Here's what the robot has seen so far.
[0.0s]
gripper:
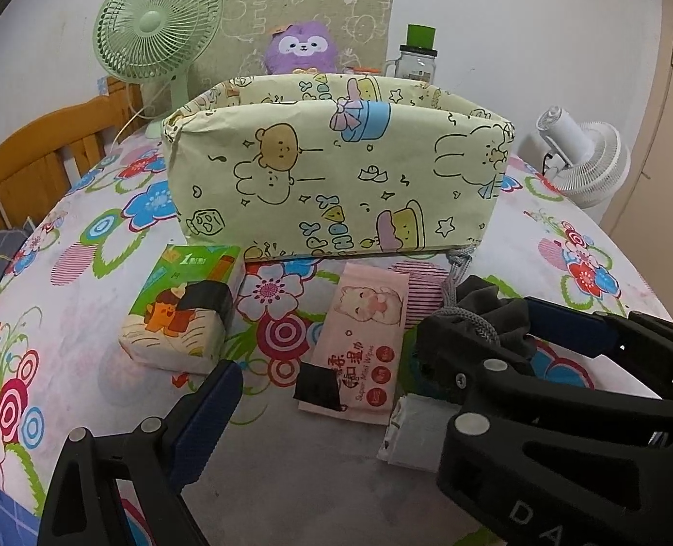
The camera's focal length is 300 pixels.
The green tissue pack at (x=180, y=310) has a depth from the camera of 5 inches.
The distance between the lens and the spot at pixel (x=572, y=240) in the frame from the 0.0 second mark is 9 inches.
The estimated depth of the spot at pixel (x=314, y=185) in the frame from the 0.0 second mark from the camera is 6 inches.
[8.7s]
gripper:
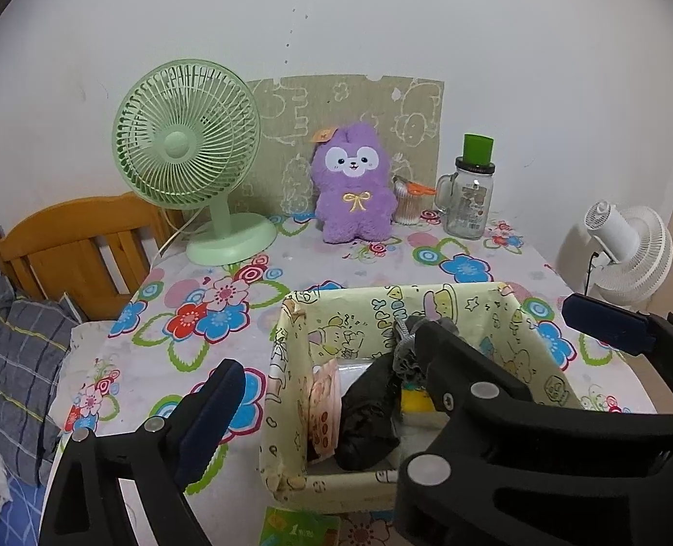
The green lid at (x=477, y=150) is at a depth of 17 inches.
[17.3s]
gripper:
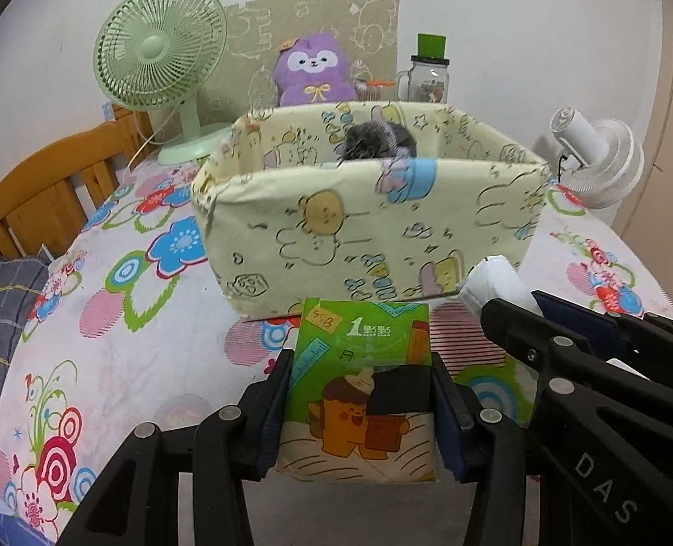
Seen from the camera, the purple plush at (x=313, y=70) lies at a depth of 17 inches.
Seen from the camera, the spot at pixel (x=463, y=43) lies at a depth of 19 inches.
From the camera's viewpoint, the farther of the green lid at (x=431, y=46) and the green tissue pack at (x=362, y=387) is the green lid.
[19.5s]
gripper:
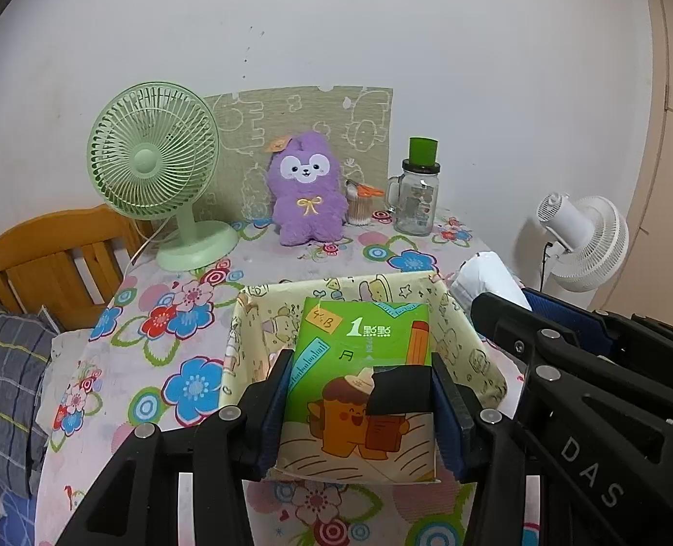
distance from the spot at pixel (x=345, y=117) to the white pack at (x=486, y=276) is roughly 21 inches
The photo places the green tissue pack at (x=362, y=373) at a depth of 4 inches.
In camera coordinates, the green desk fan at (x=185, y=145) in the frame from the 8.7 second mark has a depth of 12 inches.
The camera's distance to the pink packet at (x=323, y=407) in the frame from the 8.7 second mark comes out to 9 inches.
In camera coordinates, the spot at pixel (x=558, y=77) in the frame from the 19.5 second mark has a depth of 20 inches.
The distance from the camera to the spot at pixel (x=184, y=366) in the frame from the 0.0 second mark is 5 inches.
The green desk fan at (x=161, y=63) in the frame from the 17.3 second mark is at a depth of 11 inches.
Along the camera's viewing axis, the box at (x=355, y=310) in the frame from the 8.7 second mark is 10 inches out.
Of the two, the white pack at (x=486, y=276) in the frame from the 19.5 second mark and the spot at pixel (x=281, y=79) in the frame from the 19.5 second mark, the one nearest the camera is the white pack at (x=486, y=276) in the frame from the 19.5 second mark.
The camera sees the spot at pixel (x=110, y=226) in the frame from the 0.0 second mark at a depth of 9 inches.
